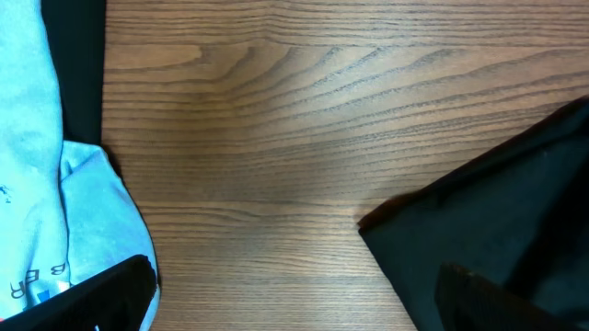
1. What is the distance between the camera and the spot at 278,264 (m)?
0.26 metres
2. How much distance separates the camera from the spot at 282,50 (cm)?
22 centimetres
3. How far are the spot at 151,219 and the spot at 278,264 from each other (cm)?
12 centimetres
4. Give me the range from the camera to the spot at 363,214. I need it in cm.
25 centimetres
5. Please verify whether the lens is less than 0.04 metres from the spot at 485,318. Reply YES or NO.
NO
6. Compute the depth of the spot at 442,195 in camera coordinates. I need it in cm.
24 centimetres
